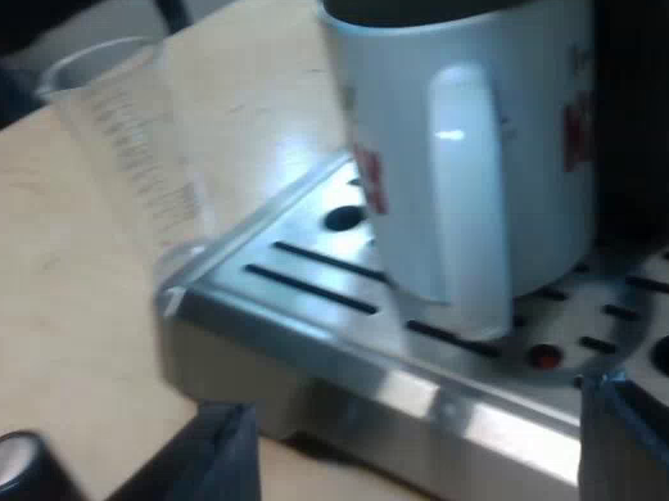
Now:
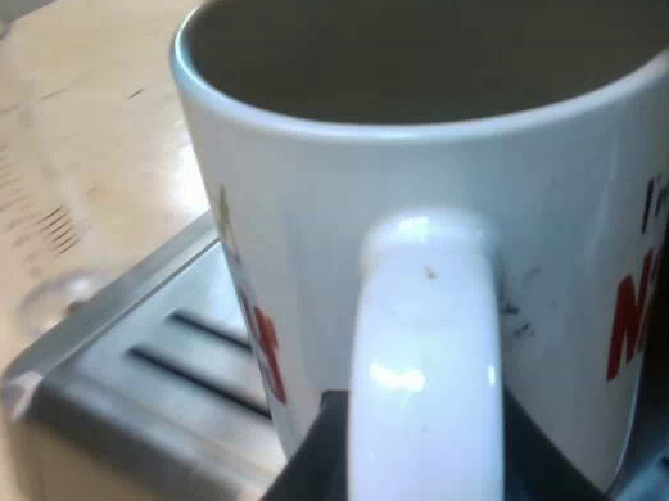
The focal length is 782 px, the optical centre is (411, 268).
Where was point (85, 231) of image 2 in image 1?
[203, 206]
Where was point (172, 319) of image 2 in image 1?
[275, 246]
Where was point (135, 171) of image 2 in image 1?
[237, 167]
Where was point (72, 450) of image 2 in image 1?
[208, 331]
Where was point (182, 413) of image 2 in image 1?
[280, 301]
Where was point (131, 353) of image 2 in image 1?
[244, 269]
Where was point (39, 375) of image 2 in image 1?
[183, 286]
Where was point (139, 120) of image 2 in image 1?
[238, 129]
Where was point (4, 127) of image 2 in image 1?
[148, 125]
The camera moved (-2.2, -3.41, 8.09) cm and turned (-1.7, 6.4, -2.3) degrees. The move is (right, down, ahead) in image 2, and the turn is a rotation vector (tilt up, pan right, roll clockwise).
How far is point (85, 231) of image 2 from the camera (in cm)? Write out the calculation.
In image 1: (203, 206)
Lens distortion: small
With the camera's turn undone = (203, 206) rotated by (1.7, -6.4, 2.3) degrees = (109, 169)
Shift in y = 169 - 231 = -62 px
Pixels from centre = 169 - 268 = -99 px
Depth = (focal length · move down - pixels from centre · move ahead) / shift = (782 · (-3.41) - (-99) · 8.09) / (-62) = (-2666.62 - (-800.91)) / (-62) = -1865.71 / (-62) = 30.1 cm
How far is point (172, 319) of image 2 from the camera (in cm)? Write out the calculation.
In image 1: (275, 246)
Lens distortion: small
With the camera's turn undone = (275, 246) rotated by (1.7, -6.4, 2.3) degrees = (184, 214)
Shift in y = 214 - 319 = -105 px
Pixels from centre = 214 - 268 = -54 px
Depth = (focal length · move down - pixels from centre · move ahead) / shift = (782 · (-3.41) - (-54) · 8.09) / (-105) = (-2666.62 - (-436.86)) / (-105) = -2229.76 / (-105) = 21.2 cm
